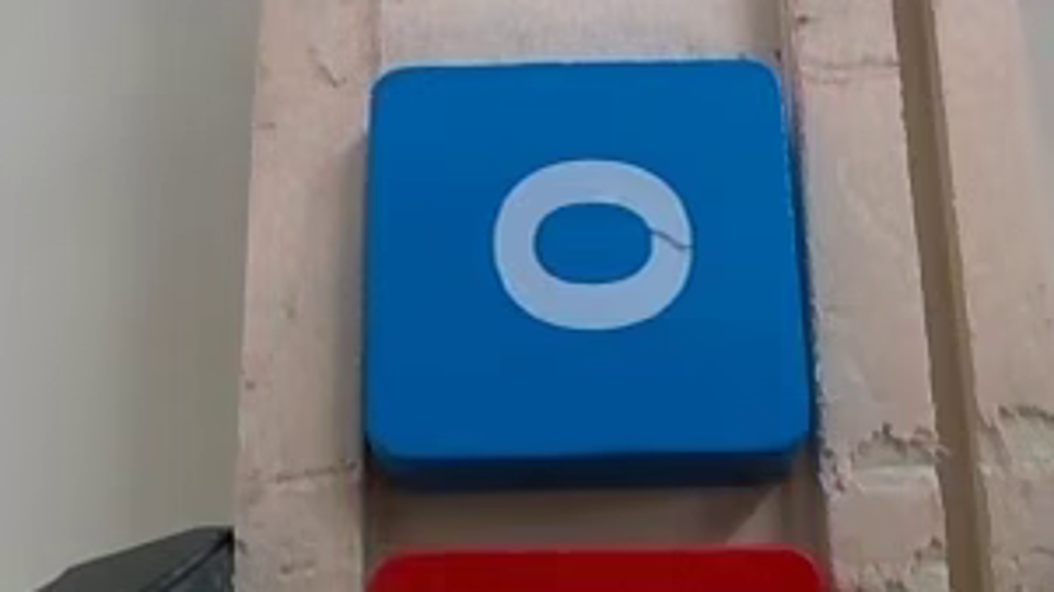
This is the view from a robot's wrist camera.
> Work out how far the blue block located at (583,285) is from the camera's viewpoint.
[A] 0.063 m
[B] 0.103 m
B
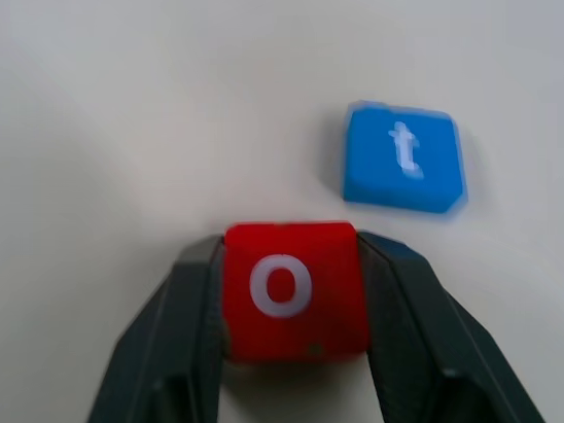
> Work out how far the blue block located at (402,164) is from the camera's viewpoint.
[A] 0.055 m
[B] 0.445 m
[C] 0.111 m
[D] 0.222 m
C
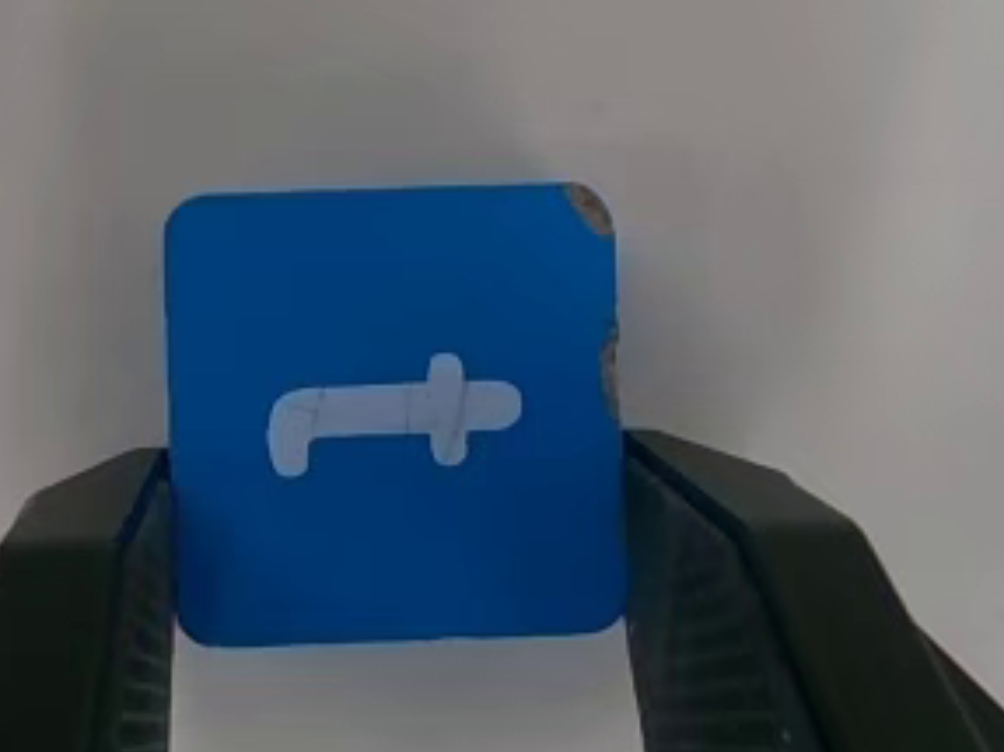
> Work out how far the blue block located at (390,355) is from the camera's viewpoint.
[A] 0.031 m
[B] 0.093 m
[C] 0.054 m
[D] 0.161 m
B
